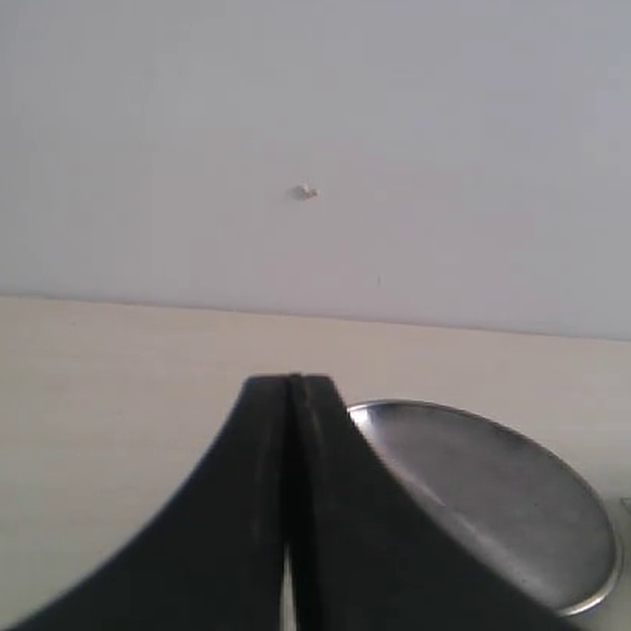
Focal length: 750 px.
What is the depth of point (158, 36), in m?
0.615
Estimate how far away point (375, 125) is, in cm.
66.9
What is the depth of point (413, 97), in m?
0.665
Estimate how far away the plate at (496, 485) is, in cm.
47.0
